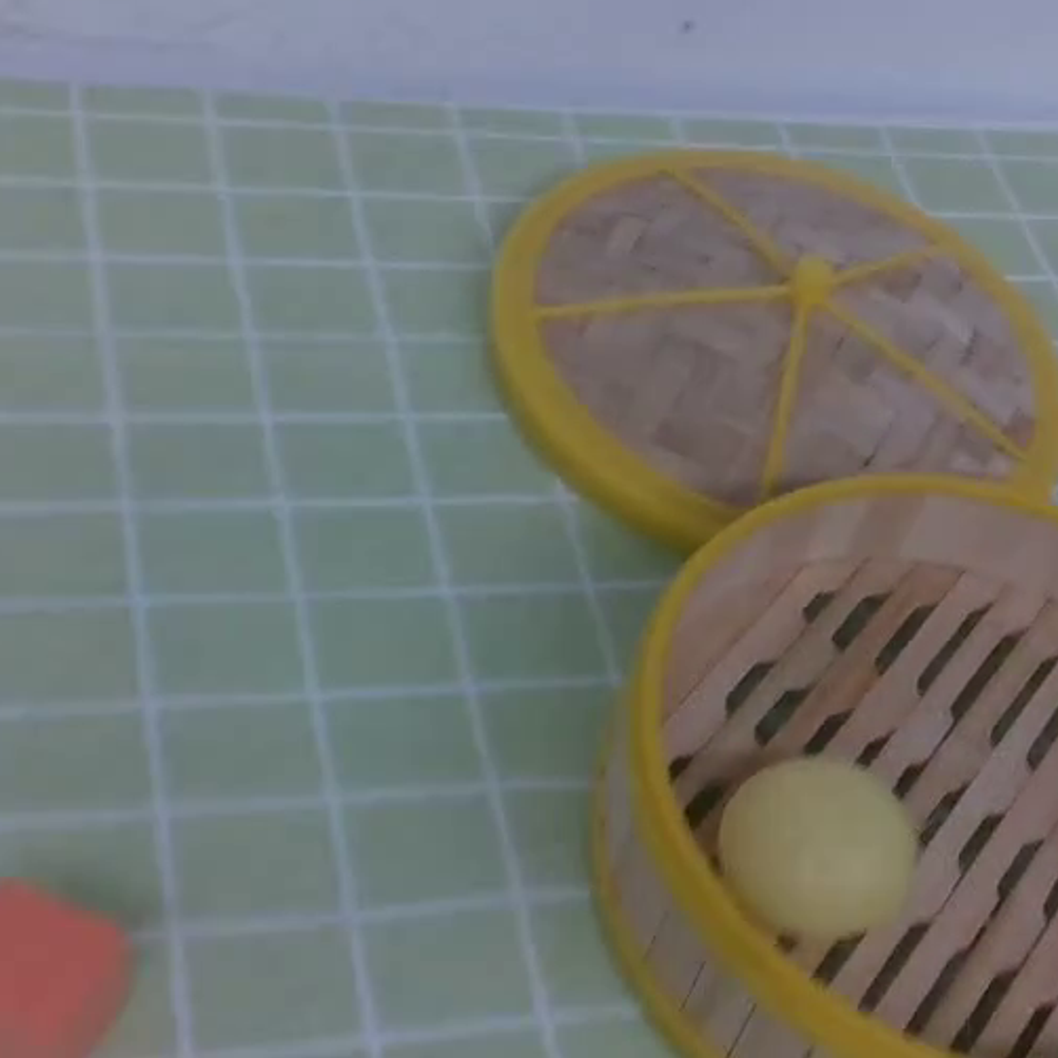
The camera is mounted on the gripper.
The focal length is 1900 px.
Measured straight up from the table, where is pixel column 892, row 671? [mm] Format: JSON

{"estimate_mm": 26}

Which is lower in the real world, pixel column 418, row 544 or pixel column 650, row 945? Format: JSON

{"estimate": "pixel column 418, row 544"}

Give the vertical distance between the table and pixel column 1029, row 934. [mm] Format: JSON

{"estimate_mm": 27}

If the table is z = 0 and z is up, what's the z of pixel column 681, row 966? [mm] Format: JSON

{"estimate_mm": 36}

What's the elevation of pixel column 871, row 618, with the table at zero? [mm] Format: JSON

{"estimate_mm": 25}

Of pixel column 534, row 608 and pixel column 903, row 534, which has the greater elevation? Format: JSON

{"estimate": "pixel column 903, row 534"}

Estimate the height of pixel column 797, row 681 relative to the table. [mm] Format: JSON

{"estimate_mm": 27}

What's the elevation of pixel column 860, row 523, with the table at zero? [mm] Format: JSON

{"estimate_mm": 52}

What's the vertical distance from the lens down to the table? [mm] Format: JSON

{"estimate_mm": 472}

